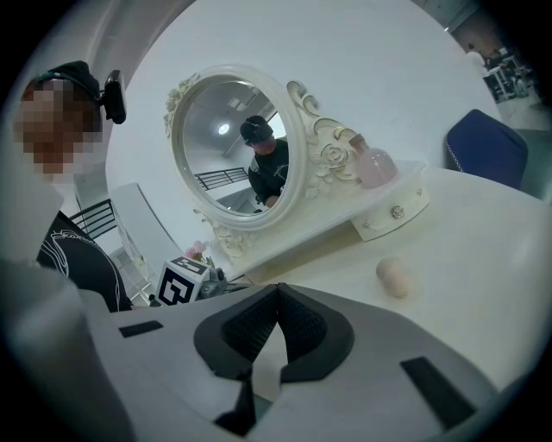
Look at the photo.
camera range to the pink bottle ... 204 mm.
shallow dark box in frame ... False.
